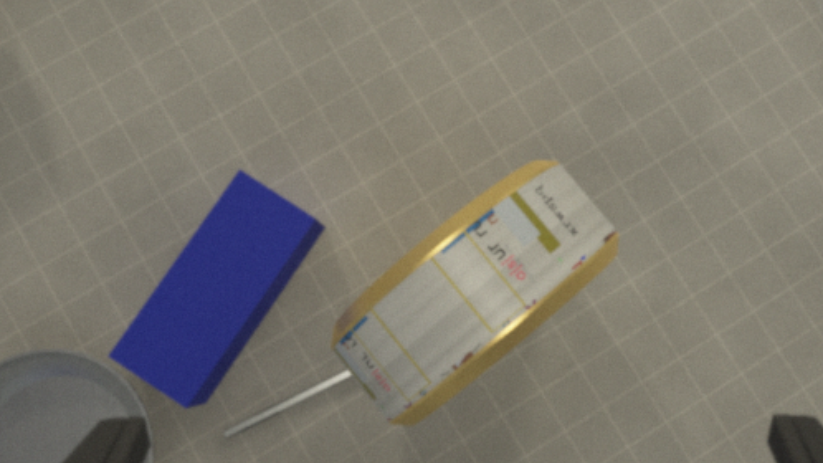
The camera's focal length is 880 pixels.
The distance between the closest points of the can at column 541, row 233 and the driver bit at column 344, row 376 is 17 millimeters.
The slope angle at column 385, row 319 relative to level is 33°.
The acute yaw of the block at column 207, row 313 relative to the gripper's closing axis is 57°.
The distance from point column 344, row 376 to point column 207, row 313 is 49 millimeters.
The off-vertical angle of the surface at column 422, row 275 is 78°.
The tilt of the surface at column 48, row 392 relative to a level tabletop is 0°.
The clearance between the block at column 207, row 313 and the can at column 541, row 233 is 28 millimeters.
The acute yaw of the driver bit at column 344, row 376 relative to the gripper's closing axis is 26°.
